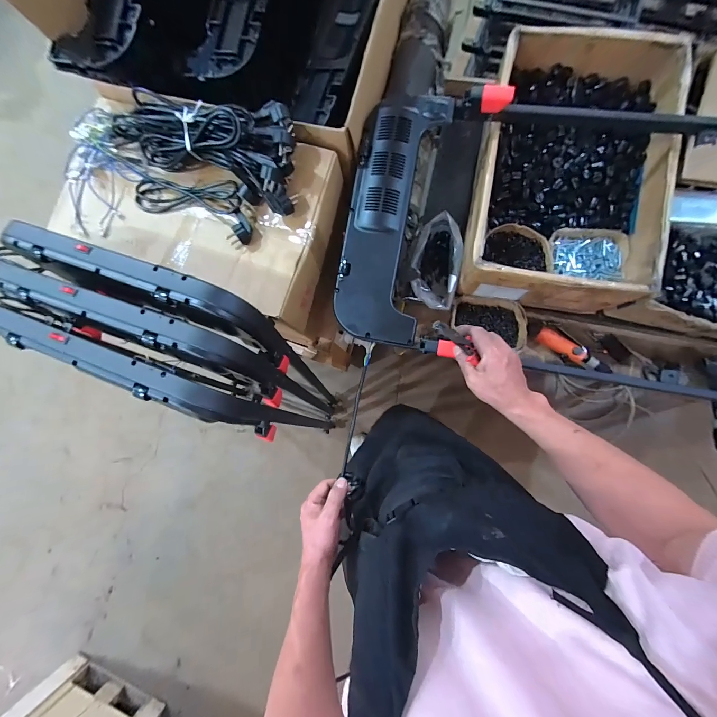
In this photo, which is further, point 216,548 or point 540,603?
point 216,548

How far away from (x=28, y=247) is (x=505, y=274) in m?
0.839

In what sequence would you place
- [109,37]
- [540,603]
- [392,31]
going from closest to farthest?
[540,603]
[109,37]
[392,31]

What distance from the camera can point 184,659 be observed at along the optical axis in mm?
1515

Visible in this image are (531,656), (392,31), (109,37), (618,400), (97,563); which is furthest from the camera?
(97,563)

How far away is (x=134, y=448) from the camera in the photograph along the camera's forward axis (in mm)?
1608

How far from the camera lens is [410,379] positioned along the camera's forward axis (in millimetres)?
1474

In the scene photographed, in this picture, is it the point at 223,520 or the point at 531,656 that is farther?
the point at 223,520

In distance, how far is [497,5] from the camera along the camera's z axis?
1138mm

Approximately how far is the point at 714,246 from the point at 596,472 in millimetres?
722

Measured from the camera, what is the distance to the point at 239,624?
1.599 m

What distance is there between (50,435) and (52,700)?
1.153 m

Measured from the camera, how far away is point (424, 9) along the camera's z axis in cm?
67.4

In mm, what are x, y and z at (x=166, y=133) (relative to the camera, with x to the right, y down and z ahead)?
(-353, -414, 570)

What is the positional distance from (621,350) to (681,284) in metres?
0.184

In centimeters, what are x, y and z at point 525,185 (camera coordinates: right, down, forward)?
(40.3, -41.9, 74.9)

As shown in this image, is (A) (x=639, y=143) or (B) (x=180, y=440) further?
(B) (x=180, y=440)

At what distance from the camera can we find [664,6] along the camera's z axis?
1393 millimetres

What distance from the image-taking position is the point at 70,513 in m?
1.604

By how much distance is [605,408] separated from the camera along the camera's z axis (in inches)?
52.60

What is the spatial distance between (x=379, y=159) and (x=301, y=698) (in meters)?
0.838

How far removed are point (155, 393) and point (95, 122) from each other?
62.2 centimetres

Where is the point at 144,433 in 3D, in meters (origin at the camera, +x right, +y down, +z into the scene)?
(-1.116, 0.392, 1.612)
